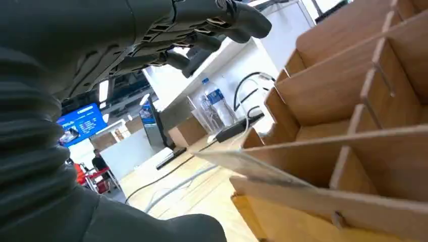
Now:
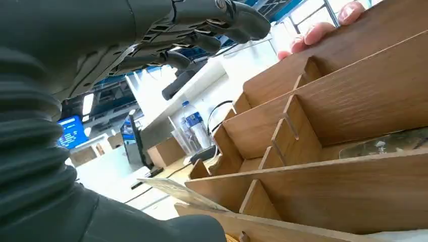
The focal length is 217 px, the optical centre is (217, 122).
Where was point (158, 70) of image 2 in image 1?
hidden
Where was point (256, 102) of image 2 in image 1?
[312, 60]
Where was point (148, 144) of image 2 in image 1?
[168, 125]
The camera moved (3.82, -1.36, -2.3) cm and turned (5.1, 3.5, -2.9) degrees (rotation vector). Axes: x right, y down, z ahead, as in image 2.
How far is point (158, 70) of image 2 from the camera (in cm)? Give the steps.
Match in image 1: hidden, so can't triangulate
Estimated depth ≈ 411.5 cm
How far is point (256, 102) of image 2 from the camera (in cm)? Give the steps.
Match in image 1: (312, 60)
Lens distortion: small
Corrected for the turn = (312, 60) rotated by (-5.1, -3.5, 2.9) degrees = (297, 86)
Shift in x = 297 − 256 = 41 px
Pixels from centre = 297 − 217 = 80 px
Depth = (focal length × move right − pixels from centre × move ahead) ÷ shift = (217 × 3.82 − 80 × (-2.3)) ÷ 41 = (828.94 − (-184)) ÷ 41 = 1012.94 ÷ 41 = 24.7 cm
